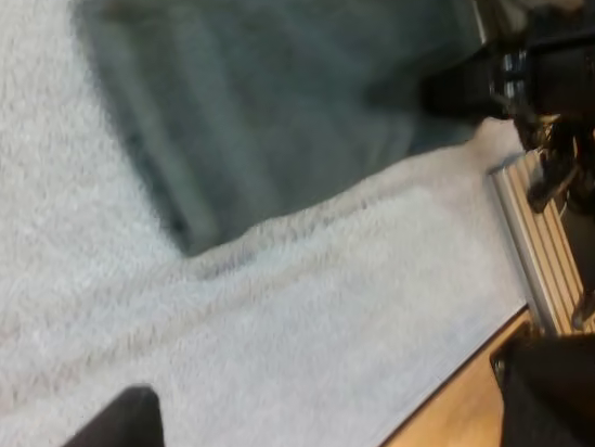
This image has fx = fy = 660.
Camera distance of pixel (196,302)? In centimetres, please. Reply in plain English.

Pixel (196,302) is at a depth of 36.2 cm.

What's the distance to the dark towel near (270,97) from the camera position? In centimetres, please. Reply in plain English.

From where the picture was taken, the dark towel near (270,97) is about 41.6 cm away.

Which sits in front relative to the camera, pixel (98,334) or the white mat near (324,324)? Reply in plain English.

Between pixel (98,334) and the white mat near (324,324), the one closer to the camera is pixel (98,334).

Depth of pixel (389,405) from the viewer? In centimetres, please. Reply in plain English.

In camera coordinates, pixel (389,405) has a depth of 45.0 cm.

